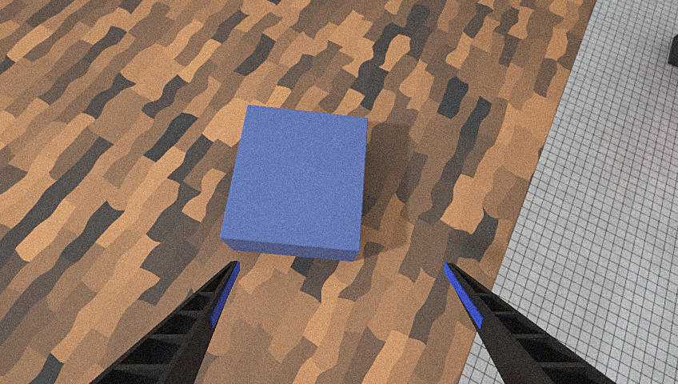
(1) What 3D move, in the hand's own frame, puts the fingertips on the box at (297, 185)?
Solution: 3.2 cm left / 0.1 cm up / 13.6 cm forward
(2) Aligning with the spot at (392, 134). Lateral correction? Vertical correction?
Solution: 6.4 cm right / 3.0 cm up
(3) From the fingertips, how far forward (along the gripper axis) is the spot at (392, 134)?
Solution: roughly 23.0 cm
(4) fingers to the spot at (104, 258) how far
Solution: roughly 25.9 cm
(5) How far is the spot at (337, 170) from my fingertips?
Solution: roughly 14.7 cm
